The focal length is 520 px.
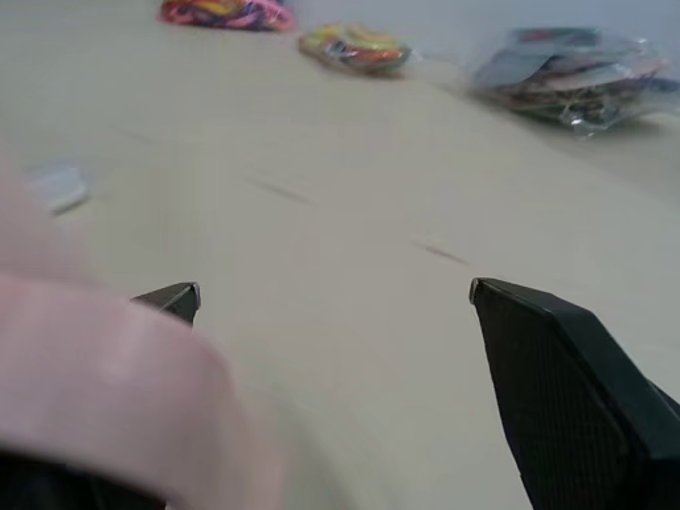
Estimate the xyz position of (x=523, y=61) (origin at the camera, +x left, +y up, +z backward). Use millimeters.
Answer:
(-167, 177, -493)

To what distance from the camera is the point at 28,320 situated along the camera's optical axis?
59 mm

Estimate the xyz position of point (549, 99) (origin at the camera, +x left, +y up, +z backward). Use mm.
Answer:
(-172, 128, -445)

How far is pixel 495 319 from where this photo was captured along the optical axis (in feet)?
0.31

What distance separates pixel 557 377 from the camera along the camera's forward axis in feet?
0.23

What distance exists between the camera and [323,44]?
1.890ft

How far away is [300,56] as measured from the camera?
61.5 centimetres

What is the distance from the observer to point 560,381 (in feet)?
0.23

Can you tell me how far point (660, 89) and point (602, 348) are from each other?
1.500 ft

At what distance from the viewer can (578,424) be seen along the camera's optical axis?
2.60 inches

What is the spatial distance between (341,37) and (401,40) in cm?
12.2

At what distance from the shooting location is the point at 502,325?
91 millimetres

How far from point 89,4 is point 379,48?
1.664 feet

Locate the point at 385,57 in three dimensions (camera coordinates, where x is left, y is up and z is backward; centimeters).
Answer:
(-4.4, 19.7, -53.0)

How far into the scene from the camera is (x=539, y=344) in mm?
76
